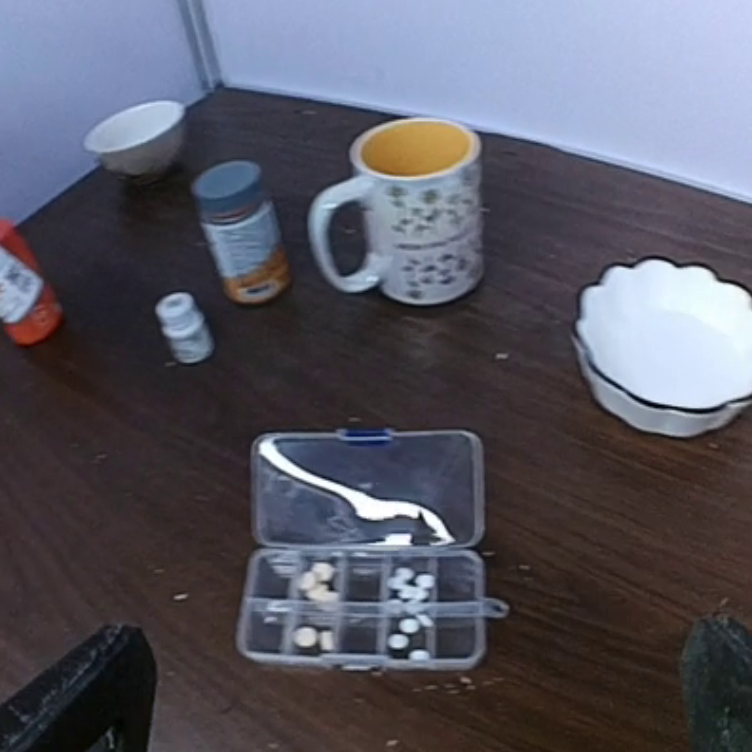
**Is it true that the tiny white bottle located at (185, 329) is anywhere but the right half of the image?**
Yes

**At the same distance, could all of the cap located at (232, 187) be captured in a frame sized to just contain the small bowl located at (675, 354)?**
Yes

**If a gripper carried one of them right in front of its camera, which would leave more of the scene visible, the small bowl located at (675, 354) or the cap located at (232, 187)?**
The cap

